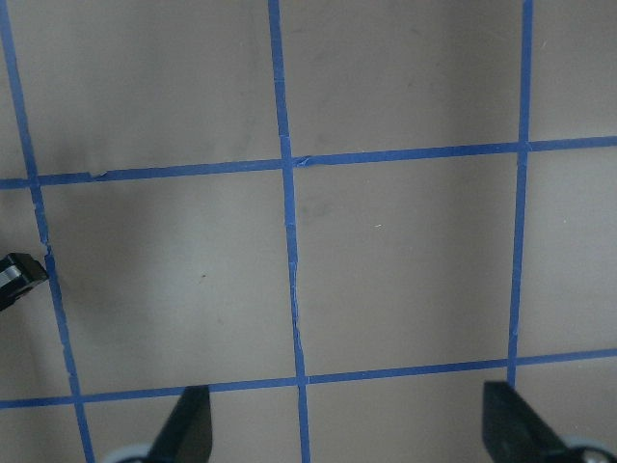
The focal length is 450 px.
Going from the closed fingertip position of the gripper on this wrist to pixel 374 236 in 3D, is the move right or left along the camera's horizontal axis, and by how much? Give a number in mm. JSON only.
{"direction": "right", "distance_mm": 54}

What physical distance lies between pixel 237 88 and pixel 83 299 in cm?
26.5

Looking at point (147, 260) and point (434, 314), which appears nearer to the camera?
point (147, 260)

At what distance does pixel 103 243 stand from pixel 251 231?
14.7 centimetres

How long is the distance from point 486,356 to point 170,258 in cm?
36.0

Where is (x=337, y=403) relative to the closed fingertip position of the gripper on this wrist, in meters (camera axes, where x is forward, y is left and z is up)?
(0.344, -0.019, -0.135)

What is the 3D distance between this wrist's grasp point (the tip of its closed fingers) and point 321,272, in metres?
0.306

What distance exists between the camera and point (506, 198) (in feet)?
1.500

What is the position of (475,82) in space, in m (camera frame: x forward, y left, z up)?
(0.428, -0.158, 0.144)

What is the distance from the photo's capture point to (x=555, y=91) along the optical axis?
1.424 feet

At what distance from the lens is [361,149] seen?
43.7 cm

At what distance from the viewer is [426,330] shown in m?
0.488

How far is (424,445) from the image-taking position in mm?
524

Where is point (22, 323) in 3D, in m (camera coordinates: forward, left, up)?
(0.461, 0.297, -0.094)

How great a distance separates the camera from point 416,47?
41.8cm

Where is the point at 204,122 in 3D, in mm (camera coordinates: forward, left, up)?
(423, 99, 105)

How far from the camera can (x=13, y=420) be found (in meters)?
0.488

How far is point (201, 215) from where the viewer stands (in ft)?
1.458

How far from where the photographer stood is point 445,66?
0.423 meters

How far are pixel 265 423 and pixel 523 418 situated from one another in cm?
43.4

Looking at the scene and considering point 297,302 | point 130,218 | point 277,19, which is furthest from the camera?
point 297,302

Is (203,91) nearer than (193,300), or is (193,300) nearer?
(203,91)

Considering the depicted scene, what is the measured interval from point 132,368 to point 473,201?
15.75 inches

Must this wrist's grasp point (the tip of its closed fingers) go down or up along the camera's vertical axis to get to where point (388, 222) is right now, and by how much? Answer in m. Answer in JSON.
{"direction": "up", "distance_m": 0.068}

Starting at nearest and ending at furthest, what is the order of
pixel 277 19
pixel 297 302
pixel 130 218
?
pixel 277 19 → pixel 130 218 → pixel 297 302

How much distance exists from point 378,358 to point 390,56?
0.312 metres

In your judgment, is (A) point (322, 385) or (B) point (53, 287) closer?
(B) point (53, 287)
